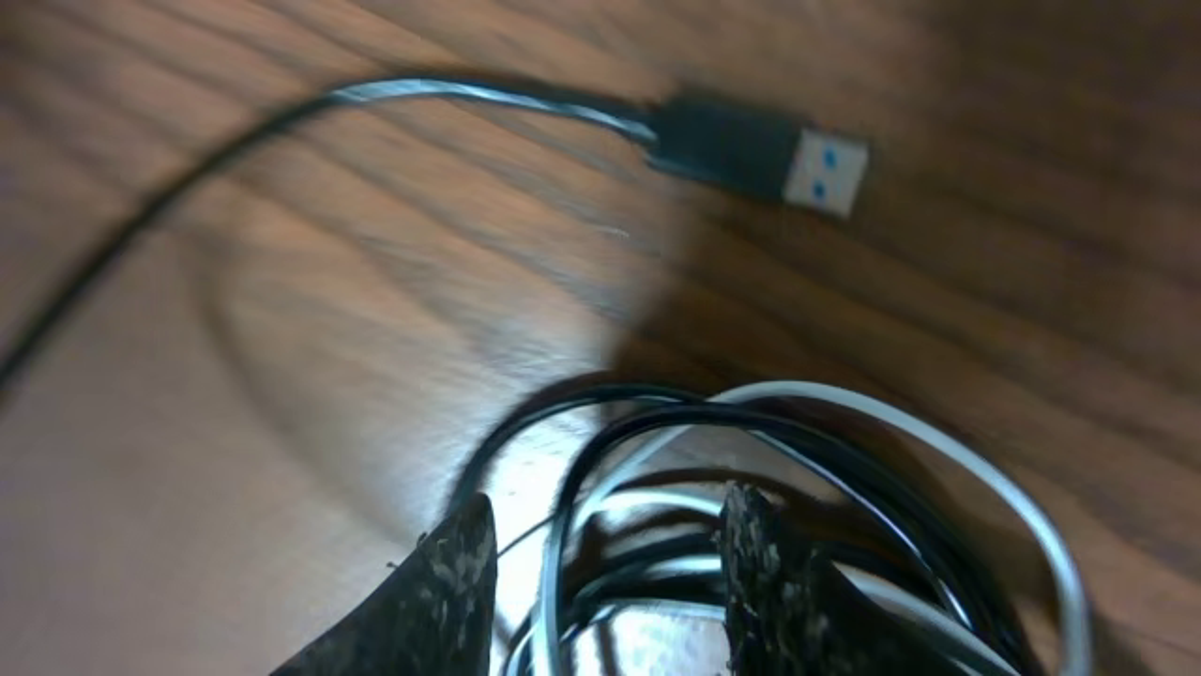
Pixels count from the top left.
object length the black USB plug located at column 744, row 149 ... 4.1 centimetres
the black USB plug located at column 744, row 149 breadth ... 1.6 centimetres
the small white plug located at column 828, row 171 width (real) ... 1.3 centimetres
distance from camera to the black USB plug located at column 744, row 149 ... 11.8 centimetres
